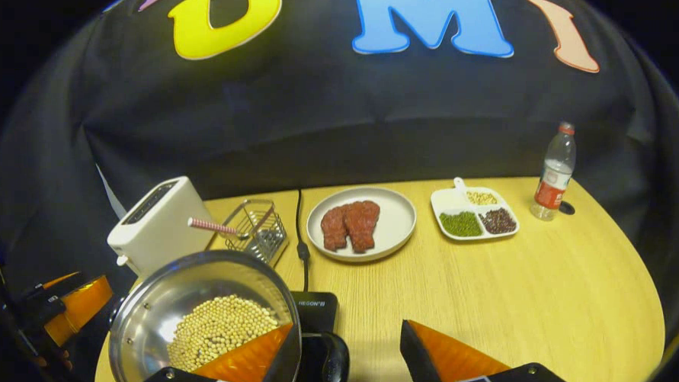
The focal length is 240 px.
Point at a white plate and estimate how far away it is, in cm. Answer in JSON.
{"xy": [395, 219], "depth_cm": 45.1}
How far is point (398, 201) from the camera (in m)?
0.477
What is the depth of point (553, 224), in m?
0.359
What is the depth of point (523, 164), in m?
0.466
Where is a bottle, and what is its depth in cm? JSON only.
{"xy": [548, 193], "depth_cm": 33.8}
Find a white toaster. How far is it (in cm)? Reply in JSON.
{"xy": [152, 237], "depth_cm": 31.3}
